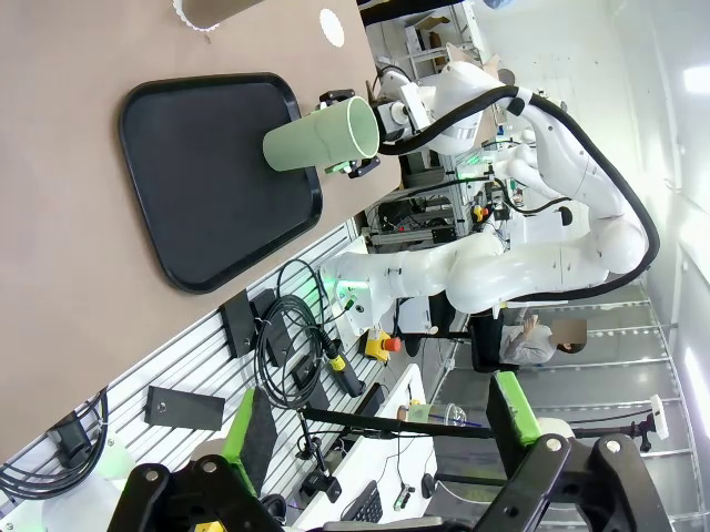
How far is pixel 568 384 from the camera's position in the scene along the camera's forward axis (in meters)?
3.438

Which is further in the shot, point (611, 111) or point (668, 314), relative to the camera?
point (611, 111)

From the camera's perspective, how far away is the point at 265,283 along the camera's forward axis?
0.779 meters

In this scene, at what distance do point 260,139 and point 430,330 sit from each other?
200.1 cm

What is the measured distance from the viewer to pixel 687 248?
3.286 m

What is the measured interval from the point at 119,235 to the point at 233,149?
21.6cm

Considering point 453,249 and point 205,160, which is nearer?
point 205,160

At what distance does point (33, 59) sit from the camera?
272 mm

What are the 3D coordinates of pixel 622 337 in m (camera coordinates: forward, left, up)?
(3.710, -2.998, -0.761)

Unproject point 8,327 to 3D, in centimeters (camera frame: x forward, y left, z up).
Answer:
(26.3, 30.9, -5.3)

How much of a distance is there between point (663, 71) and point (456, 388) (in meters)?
4.112

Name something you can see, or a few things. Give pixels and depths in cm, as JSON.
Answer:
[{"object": "bare coaster", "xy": [330, 26], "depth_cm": 77.4}, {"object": "tray", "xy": [201, 166], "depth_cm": 47.8}]

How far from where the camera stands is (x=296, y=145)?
54.9cm

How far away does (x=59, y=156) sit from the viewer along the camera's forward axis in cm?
31.3

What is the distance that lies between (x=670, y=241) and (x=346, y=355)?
472.8 cm

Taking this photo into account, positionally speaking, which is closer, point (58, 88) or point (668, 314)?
point (58, 88)

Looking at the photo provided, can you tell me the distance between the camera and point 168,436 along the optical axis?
0.552m

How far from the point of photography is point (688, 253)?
10.609 feet
